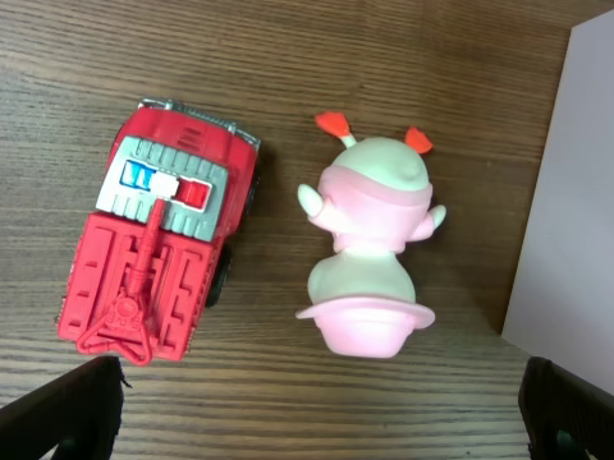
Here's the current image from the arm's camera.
In camera coordinates, the surface at (x=468, y=76) has a depth of 23cm.
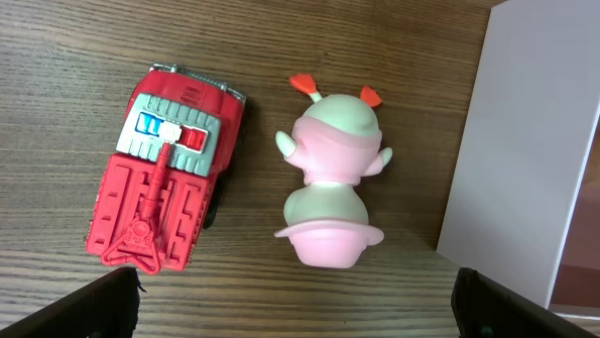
In camera coordinates, the surface at (x=69, y=244) has a depth of 20cm.
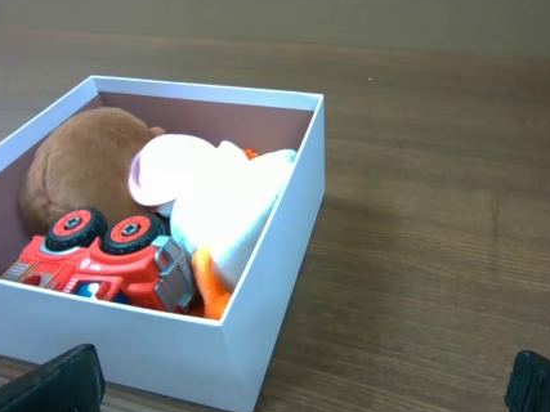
In camera coordinates, the surface at (x=180, y=276) has a depth of 24cm.
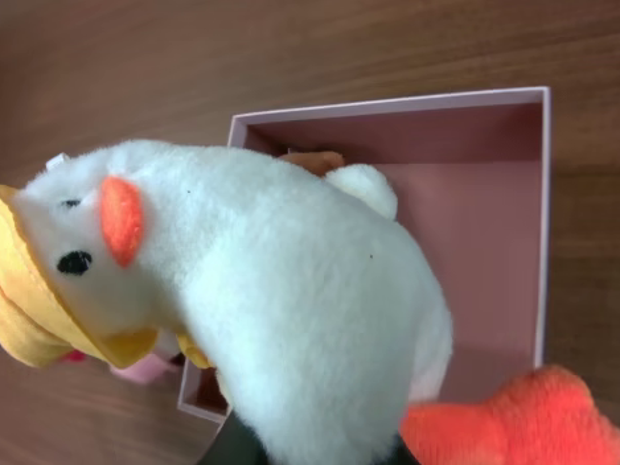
In camera coordinates, the surface at (x=440, y=201) has a depth of 31cm.
